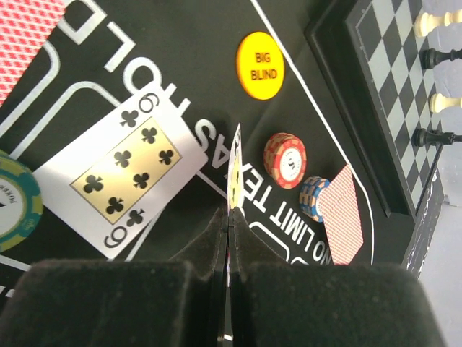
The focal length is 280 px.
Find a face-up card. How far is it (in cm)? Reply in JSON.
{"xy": [114, 177], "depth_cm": 15.7}
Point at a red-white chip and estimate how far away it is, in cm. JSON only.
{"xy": [284, 157], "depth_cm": 22.0}
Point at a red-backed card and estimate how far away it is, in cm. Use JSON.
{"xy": [27, 21], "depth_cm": 12.3}
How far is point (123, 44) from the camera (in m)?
0.151
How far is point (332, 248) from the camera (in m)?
0.296
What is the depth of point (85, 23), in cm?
13.8
